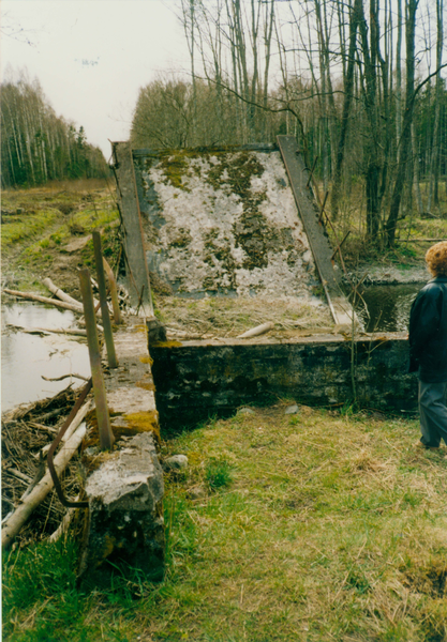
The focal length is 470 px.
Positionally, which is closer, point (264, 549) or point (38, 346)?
point (264, 549)

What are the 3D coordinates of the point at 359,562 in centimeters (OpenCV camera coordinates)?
(76, 134, 262)

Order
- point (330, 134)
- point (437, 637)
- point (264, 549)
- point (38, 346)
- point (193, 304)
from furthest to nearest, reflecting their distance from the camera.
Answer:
point (330, 134), point (38, 346), point (193, 304), point (264, 549), point (437, 637)

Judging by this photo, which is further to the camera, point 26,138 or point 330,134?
point 26,138

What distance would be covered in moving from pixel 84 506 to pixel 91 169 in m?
32.7

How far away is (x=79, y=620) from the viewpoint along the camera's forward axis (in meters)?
2.14

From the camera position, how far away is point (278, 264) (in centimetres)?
840

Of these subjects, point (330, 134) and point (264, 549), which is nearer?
point (264, 549)

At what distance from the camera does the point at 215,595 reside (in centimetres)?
236

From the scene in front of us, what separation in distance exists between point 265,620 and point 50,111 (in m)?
37.0

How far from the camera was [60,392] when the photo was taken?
6113 millimetres

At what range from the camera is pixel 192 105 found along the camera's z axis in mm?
23469

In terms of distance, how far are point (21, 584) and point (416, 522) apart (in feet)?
7.75

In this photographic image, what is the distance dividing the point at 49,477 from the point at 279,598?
233 centimetres

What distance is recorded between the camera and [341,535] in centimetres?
291

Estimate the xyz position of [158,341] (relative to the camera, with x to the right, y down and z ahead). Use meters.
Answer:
(-0.76, 0.24, 5.45)

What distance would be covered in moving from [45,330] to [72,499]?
611 centimetres

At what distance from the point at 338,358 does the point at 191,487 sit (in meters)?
2.61

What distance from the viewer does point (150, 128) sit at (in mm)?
20266

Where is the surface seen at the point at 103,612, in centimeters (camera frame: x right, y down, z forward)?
(-56, 137, 221)

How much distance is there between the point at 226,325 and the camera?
694cm

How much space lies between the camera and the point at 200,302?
25.4 feet

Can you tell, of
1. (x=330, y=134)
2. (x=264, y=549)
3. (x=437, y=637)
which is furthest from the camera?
(x=330, y=134)
